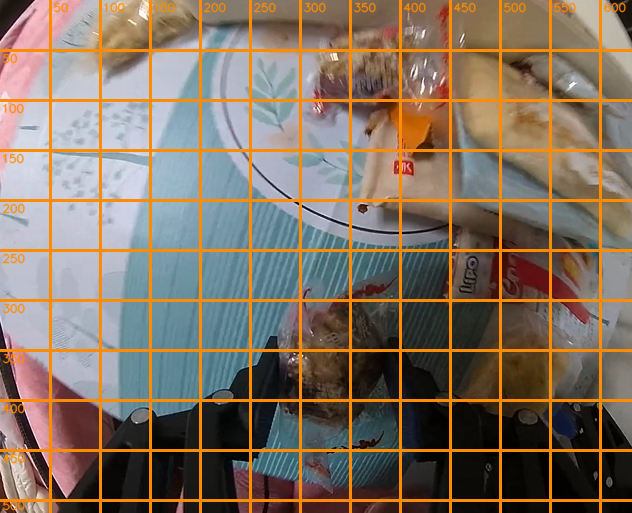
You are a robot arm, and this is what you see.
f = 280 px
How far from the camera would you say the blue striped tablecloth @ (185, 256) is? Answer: approx. 13.9 cm
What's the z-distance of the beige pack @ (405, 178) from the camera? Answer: approx. 11.6 cm
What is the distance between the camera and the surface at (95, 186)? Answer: approx. 13.3 cm
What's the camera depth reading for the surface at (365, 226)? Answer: approx. 14.0 cm
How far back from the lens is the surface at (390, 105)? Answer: approx. 12.0 cm
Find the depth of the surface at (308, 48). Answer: approx. 12.6 cm
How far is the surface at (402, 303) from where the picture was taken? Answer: approx. 14.4 cm
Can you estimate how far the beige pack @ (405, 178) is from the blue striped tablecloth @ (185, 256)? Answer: approx. 11.6 cm
